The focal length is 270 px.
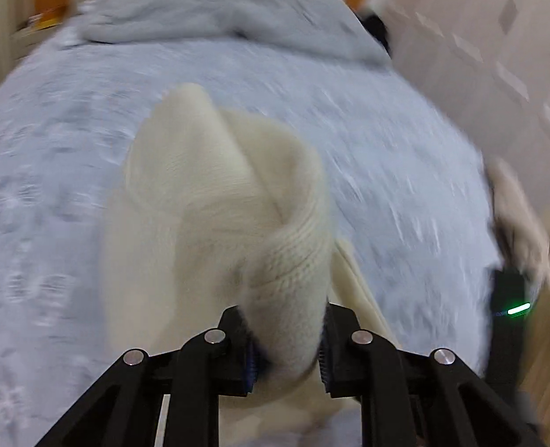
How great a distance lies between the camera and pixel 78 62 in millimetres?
568

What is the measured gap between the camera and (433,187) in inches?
22.04

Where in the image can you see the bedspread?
(46, 201)

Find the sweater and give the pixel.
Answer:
(219, 210)

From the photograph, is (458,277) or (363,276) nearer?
(363,276)

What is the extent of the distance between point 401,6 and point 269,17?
1566mm

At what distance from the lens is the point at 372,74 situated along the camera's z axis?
3.312ft

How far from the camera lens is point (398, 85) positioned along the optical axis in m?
1.03

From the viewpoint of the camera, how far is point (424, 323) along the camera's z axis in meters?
0.33

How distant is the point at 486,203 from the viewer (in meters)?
0.61

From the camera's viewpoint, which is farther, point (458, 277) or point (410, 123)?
point (410, 123)

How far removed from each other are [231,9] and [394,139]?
773 millimetres

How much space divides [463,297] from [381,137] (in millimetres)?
435

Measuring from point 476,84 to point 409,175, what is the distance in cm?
136.1

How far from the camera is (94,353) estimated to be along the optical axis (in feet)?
0.72

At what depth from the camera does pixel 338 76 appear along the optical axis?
2.823 ft

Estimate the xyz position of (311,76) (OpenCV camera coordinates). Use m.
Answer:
(0.114, -0.471, 0.783)

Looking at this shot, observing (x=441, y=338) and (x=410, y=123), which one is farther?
(x=410, y=123)

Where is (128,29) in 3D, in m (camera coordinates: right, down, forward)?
(-0.527, -0.670, 0.677)
